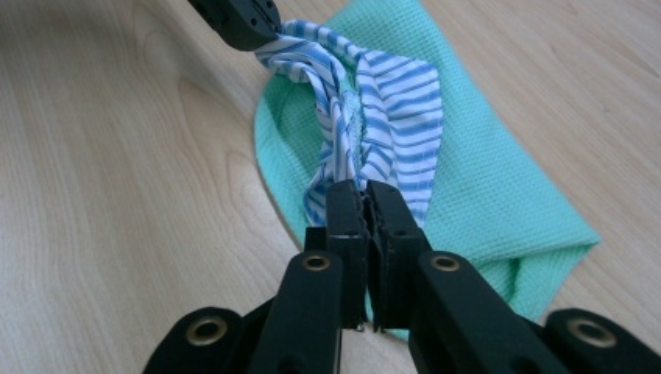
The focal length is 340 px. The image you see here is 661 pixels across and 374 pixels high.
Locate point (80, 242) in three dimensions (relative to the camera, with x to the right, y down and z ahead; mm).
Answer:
(-104, 23, 140)

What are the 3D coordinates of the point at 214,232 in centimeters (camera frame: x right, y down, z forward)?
(-5.0, 2.0, 14.8)

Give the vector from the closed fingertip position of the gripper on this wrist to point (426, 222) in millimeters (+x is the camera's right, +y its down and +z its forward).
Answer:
(34, 9, 39)

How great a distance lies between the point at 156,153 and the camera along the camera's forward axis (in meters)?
0.163

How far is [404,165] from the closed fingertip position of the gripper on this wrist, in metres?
0.059

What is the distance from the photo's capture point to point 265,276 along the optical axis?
14.1cm

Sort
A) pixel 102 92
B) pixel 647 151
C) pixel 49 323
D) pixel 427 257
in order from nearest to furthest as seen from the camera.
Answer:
pixel 427 257 < pixel 49 323 < pixel 102 92 < pixel 647 151

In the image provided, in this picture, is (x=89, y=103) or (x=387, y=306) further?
(x=89, y=103)

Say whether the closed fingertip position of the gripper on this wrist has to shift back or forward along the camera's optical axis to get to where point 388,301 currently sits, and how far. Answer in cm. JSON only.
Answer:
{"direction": "back", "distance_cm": 3.5}

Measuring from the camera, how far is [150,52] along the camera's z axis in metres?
0.193

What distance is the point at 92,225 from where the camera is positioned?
14.4 cm

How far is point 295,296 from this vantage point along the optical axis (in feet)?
0.199

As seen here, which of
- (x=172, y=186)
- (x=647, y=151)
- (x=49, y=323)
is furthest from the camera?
(x=647, y=151)

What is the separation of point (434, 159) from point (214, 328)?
130 mm

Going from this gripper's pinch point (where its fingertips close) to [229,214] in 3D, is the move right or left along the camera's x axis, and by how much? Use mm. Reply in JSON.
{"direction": "left", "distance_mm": 54}

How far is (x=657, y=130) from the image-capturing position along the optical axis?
0.206 metres

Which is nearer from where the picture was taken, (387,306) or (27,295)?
(387,306)

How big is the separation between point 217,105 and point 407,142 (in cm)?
10.1

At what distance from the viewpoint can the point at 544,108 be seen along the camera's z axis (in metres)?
0.205

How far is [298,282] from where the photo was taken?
2.53 inches

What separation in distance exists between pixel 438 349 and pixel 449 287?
12 millimetres

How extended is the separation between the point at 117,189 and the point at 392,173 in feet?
0.406

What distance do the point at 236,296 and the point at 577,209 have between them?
173mm

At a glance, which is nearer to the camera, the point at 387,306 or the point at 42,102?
the point at 387,306

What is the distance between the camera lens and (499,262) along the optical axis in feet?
0.502

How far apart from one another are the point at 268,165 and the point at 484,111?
114 millimetres

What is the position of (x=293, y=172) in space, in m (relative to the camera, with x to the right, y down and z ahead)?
(-0.017, -0.007, 0.163)
